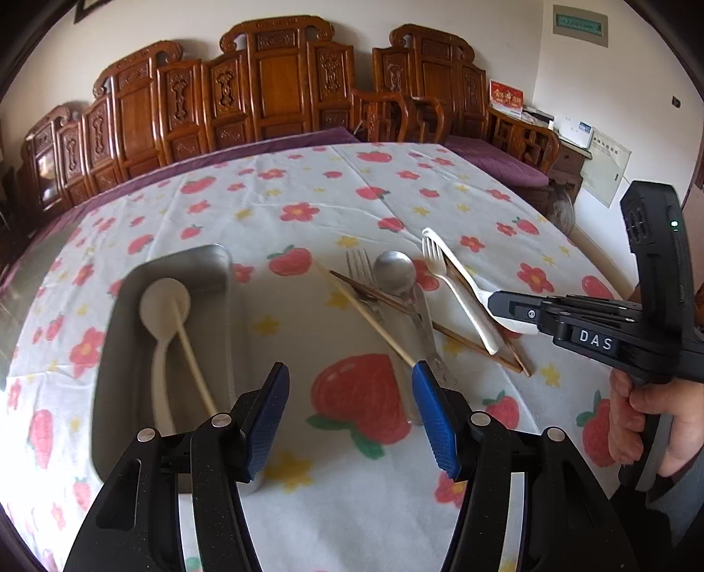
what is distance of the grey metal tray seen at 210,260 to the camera 23.3cm
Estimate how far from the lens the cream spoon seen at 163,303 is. 21.6cm
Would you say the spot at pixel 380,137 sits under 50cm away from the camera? no
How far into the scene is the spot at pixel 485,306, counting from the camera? 24.3cm
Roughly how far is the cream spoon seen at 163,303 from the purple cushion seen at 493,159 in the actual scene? 116.7cm
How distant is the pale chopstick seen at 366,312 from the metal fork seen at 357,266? 6.2cm
